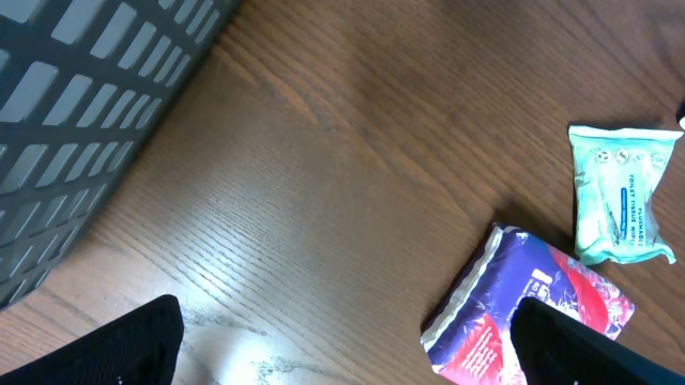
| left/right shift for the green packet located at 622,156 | Right by 244 mm. |
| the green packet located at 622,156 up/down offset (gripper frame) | Down by 32 mm. |
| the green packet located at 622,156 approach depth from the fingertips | 215 mm. |
